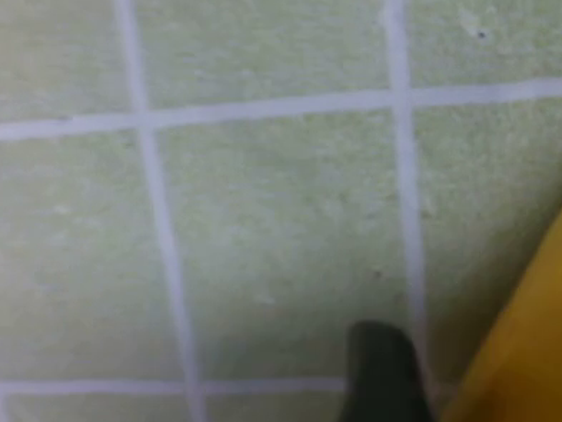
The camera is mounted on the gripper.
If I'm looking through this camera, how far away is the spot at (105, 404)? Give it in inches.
I'd say 6.0 inches.

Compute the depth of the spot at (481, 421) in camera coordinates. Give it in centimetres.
11.2 centimetres, roughly.

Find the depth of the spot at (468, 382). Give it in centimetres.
Its depth is about 11.8 centimetres.

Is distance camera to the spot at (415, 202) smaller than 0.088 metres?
no

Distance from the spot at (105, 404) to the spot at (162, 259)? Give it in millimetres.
About 32 millimetres, straight-line.

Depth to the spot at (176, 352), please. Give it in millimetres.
Roughly 144 millimetres from the viewpoint.

